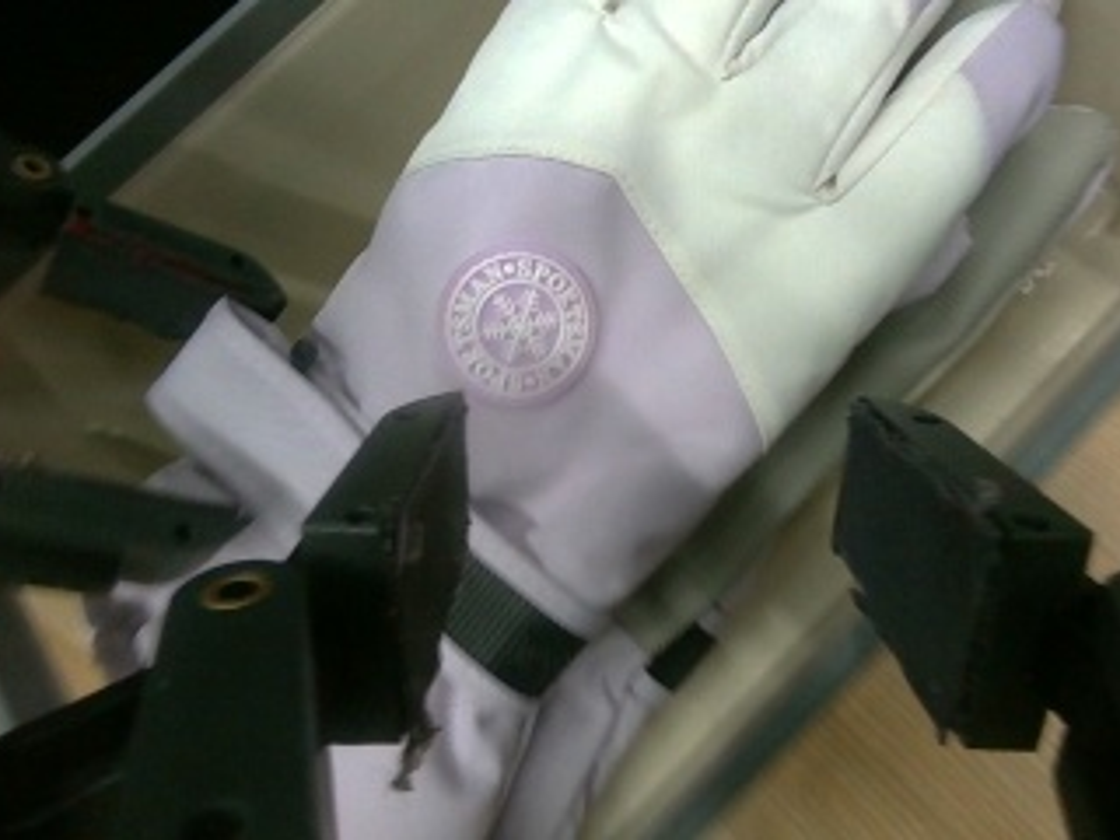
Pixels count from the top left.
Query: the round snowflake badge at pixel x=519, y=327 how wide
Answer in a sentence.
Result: The span of the round snowflake badge at pixel x=519, y=327 from edge to edge is 1.1 in.
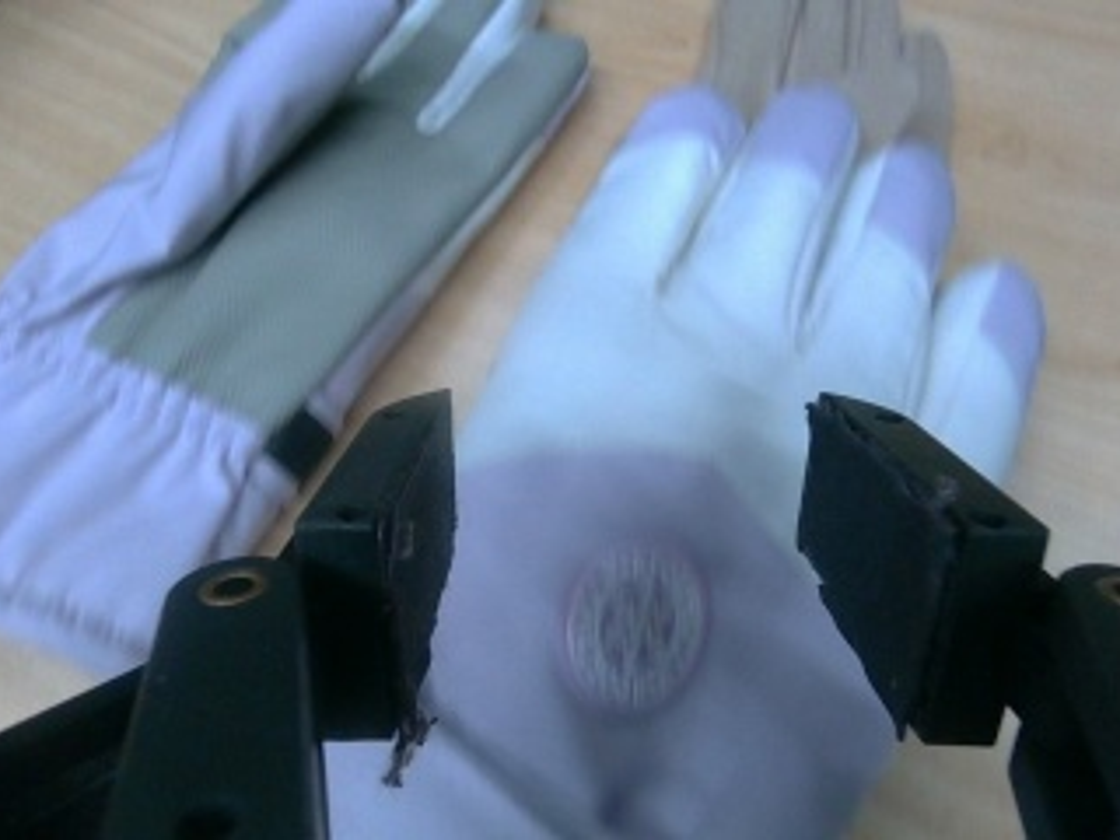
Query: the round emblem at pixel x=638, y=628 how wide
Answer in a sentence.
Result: The span of the round emblem at pixel x=638, y=628 from edge to edge is 1.0 in.
